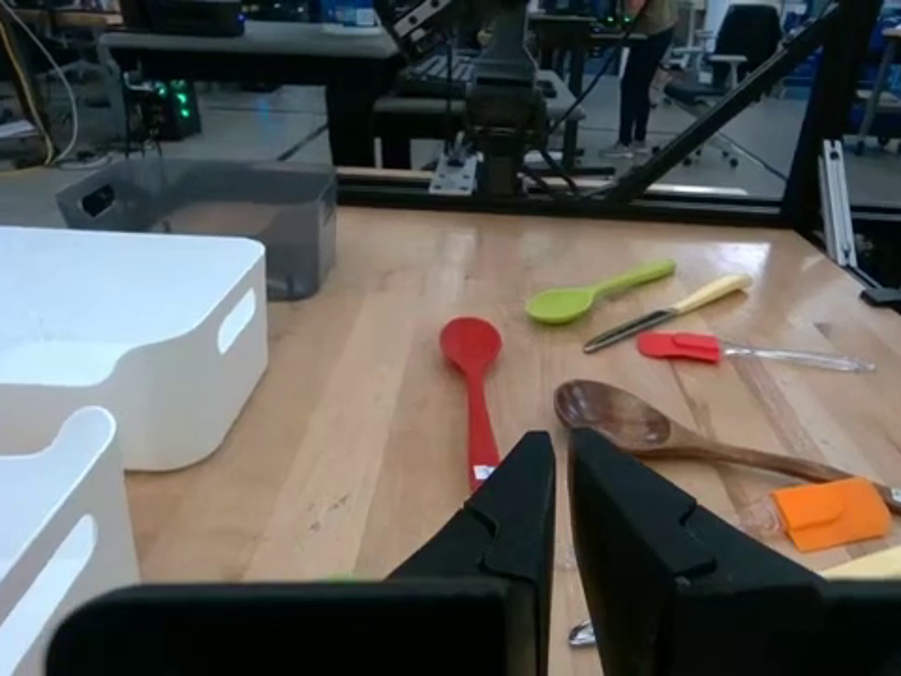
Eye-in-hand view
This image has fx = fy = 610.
Q1. Can you tell me whether the green utensil at (558, 307) is more than 60 cm from the gripper's fingertips in a straight line? (yes/no)
A1. no

Q2. which way should the gripper go, right or left, to line up with the red spoon at (470, 340)?
A2. left

Q3. Moving the gripper 20 cm ahead, are its fingertips carried past the red spoon at (470, 340)? (yes/no)
A3. no

